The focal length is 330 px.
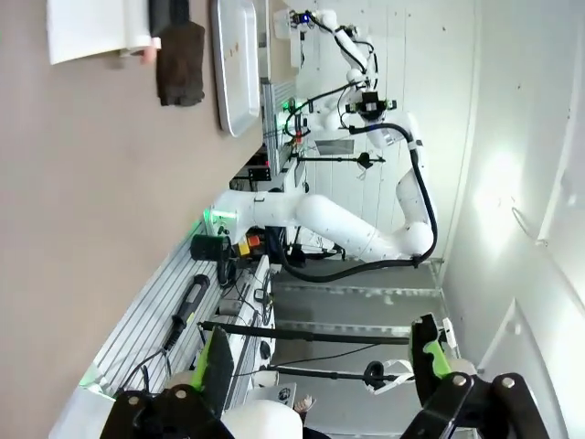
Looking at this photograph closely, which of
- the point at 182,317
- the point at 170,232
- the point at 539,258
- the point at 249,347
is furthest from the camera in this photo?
the point at 539,258

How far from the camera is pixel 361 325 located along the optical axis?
138.75 inches

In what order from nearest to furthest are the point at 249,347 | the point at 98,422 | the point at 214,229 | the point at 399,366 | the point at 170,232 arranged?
1. the point at 98,422
2. the point at 170,232
3. the point at 214,229
4. the point at 249,347
5. the point at 399,366

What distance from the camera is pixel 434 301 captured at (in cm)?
378.7

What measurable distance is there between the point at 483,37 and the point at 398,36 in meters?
0.963

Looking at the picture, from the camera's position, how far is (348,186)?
395.5 cm

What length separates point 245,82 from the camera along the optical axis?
2.966 feet

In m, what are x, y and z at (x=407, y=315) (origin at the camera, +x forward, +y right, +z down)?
(3.616, 1.335, 1.054)

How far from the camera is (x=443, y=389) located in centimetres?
8.3

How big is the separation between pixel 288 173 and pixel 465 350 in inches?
106.37

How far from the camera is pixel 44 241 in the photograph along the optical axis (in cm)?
27.1

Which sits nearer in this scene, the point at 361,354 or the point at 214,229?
the point at 214,229

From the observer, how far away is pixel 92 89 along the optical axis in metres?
0.322

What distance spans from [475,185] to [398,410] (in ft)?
8.187

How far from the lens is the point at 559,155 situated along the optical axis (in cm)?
171.5

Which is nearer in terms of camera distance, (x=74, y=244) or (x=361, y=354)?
(x=74, y=244)

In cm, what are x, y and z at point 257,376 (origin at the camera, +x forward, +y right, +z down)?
(125.7, -14.5, 62.1)

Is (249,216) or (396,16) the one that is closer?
(249,216)

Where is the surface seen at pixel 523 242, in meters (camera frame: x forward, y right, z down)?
(2.247, 1.880, 0.148)

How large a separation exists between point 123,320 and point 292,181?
2.014m

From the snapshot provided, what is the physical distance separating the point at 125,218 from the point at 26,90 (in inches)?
9.01

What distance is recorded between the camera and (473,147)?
3.349 meters

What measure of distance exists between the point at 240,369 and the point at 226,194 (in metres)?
0.609
